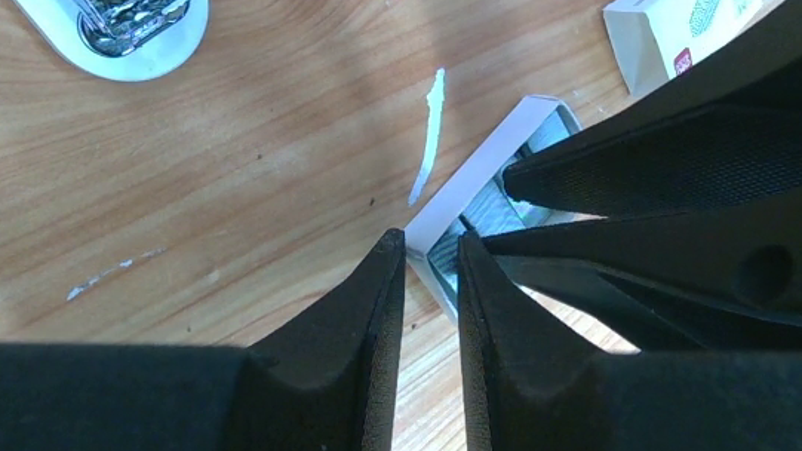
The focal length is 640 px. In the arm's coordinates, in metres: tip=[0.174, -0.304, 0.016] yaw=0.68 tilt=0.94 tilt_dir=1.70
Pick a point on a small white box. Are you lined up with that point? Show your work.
Small white box: at (693, 2)
Going straight down, the gripper lands at: (427, 244)
Gap right in the picture ≈ 0.086 m
Gap up in the picture ≈ 0.062 m
Picture right, in the arm's axes = (cos(yaw), sin(yaw)) = (cos(0.68), sin(0.68)) = (0.778, 0.629)
Picture up, in the arm's axes = (-sin(yaw), cos(yaw)) = (-0.629, 0.778)
Move = gap right × picture right + gap up × picture up = 0.086 × (0.778, 0.629) + 0.062 × (-0.629, 0.778) = (0.028, 0.102) m
New position = tip + move = (0.174, -0.304) + (0.028, 0.102) = (0.202, -0.202) m
Distance to move = √(0.028² + 0.102²) = 0.106 m
Lined up (within 0.02 m)? 0.106 ≥ 0.02, so no
